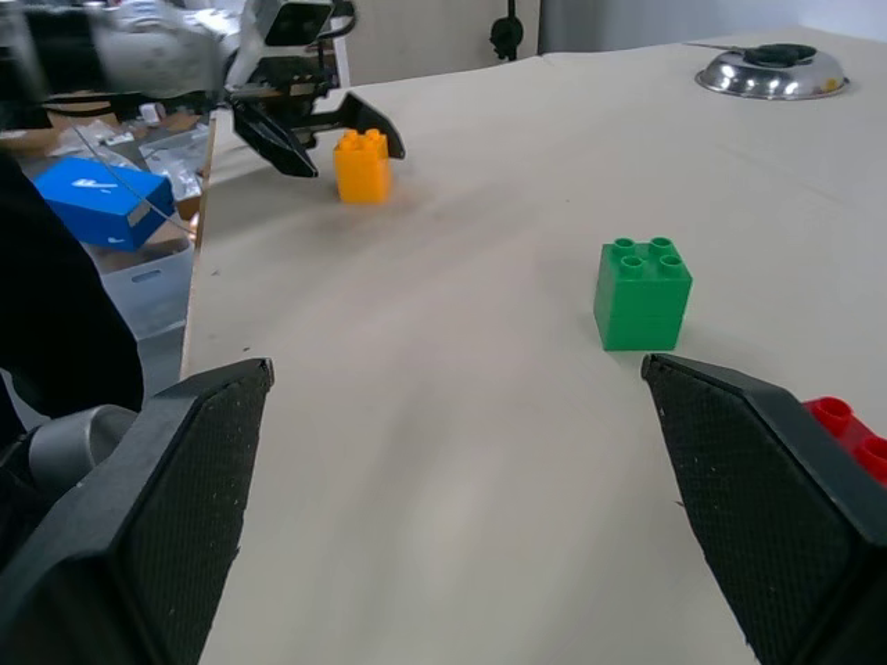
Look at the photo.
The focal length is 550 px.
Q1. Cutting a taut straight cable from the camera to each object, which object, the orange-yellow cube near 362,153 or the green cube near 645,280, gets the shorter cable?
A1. the green cube

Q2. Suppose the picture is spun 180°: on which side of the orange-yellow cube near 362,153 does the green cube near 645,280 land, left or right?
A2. left

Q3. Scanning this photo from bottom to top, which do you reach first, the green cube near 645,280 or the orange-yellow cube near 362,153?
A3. the green cube

